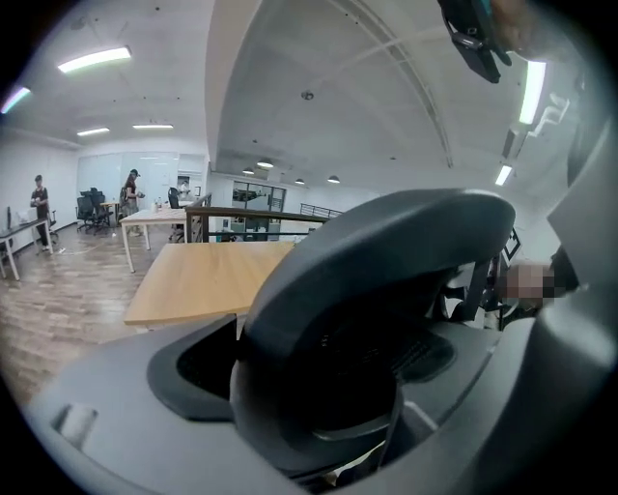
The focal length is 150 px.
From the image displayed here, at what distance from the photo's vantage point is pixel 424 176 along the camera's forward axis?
4.20 metres

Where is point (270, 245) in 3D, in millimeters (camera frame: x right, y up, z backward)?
(-363, 2, -1344)

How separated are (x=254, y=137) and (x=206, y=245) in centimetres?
521.3

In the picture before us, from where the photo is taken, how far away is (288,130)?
12.666 ft

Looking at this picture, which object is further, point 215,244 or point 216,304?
point 215,244

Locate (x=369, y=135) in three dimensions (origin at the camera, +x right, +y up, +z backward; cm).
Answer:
(176.5, 322.3, -350.2)

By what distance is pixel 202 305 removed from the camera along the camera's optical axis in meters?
0.49

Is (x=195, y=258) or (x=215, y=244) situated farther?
(x=215, y=244)

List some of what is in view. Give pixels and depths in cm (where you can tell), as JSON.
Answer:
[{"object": "railing", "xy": [242, 212], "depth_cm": 137.7}, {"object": "headrest", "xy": [386, 291]}]

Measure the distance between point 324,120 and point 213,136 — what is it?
2.83 metres

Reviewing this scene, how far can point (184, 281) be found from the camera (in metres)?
0.59

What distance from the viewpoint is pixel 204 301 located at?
520 millimetres

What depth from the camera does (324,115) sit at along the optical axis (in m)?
2.96

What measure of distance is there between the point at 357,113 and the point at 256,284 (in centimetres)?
408.6

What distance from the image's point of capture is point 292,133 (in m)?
4.08

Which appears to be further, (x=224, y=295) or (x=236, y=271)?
(x=236, y=271)

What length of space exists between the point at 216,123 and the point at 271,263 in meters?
2.23

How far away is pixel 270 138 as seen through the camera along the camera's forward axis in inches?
175.31
